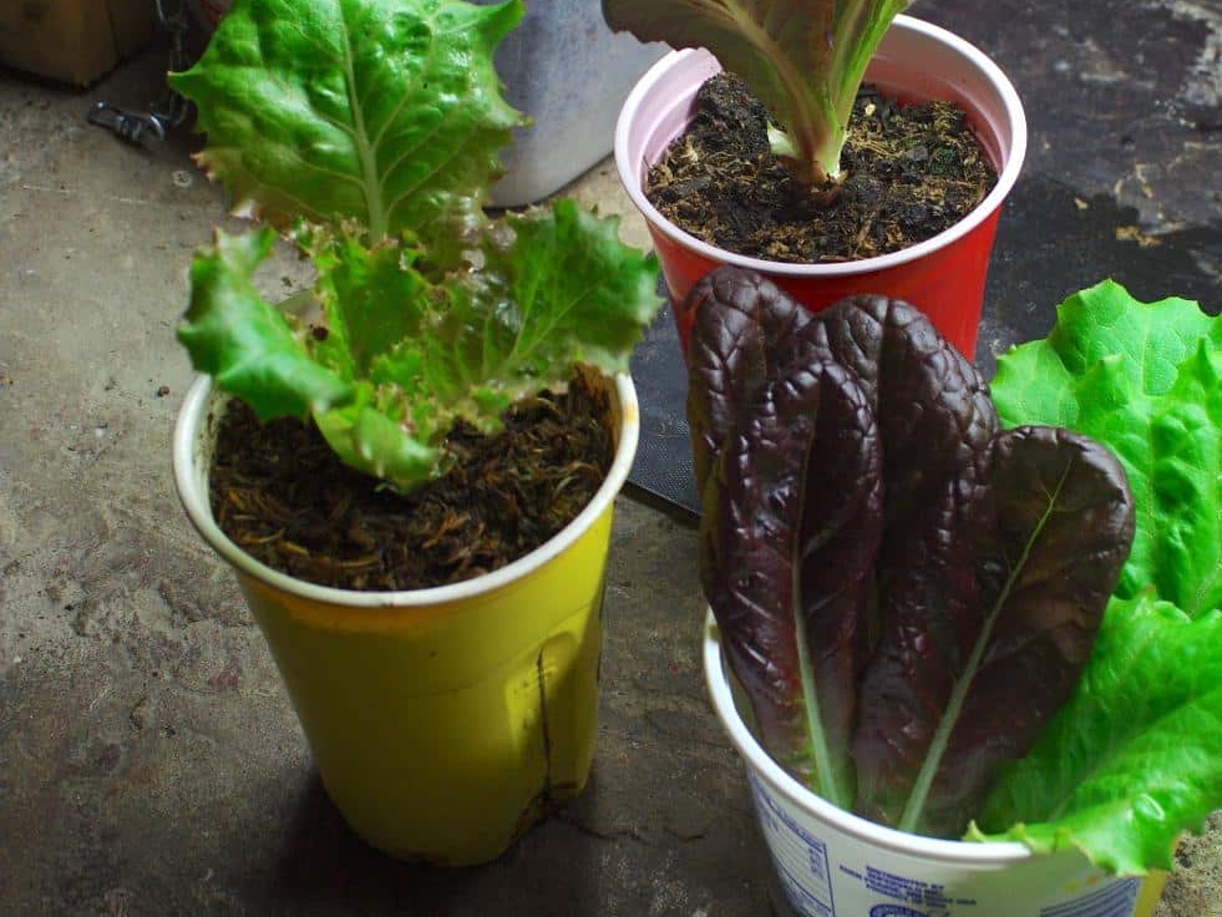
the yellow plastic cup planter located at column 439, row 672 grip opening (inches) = 4.1
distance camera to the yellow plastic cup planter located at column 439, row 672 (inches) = 21.8
